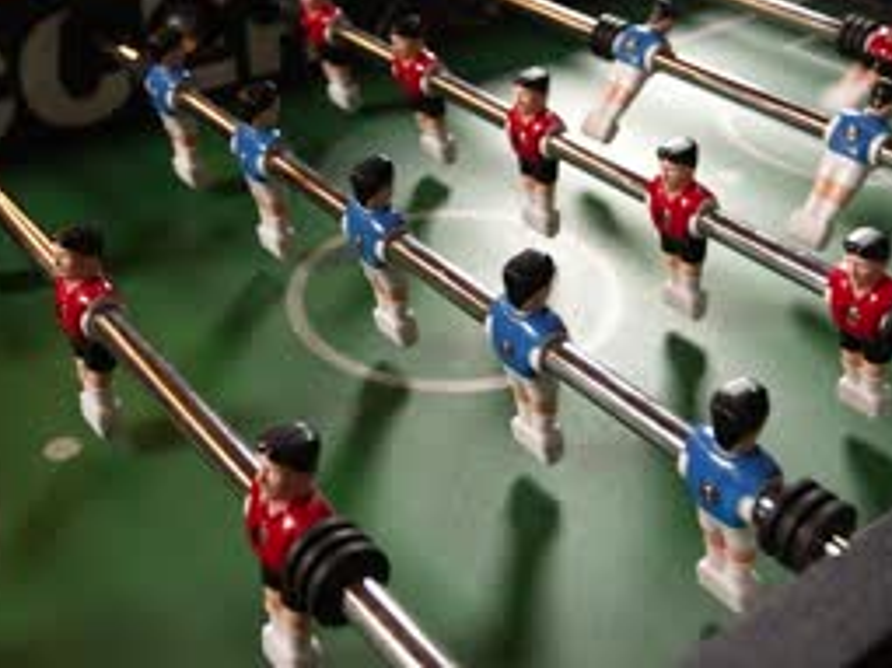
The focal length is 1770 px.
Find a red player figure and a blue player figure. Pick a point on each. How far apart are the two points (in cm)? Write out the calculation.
Red player figure: pixel (78, 316), depth: about 93.6 cm
Blue player figure: pixel (729, 487), depth: about 77.7 cm
Difference in the image plane: about 32.6 cm
Depth difference = 93.6 - 77.7 = 15.9 cm
Total distance = sqrt(difference in the image plane^2 + depth difference^2) = sqrt(32.6^2 + 15.9^2) = 36.3 cm
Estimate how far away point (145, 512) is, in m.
0.931
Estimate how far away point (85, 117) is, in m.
1.287
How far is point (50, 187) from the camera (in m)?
1.243
